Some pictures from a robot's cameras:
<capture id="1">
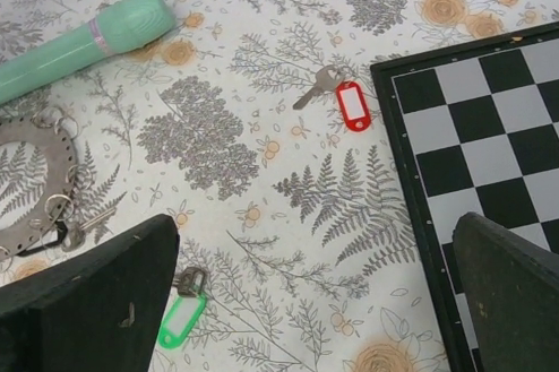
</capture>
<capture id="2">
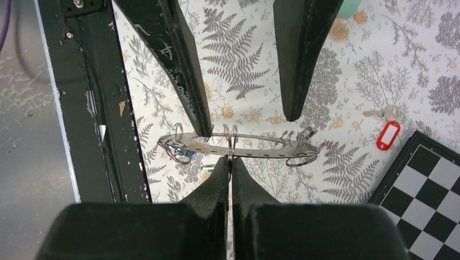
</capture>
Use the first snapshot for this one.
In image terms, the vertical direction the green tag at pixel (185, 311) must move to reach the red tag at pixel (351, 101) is up.
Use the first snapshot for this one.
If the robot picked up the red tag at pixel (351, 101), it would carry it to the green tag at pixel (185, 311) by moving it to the left in the frame.
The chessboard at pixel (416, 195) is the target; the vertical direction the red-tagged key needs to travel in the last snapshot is down.
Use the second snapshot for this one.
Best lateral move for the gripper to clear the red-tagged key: left.
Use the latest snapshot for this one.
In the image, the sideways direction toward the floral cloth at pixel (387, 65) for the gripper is right.
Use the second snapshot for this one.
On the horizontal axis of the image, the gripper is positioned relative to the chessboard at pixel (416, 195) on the left.
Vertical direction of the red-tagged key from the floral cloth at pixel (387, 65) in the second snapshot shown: down
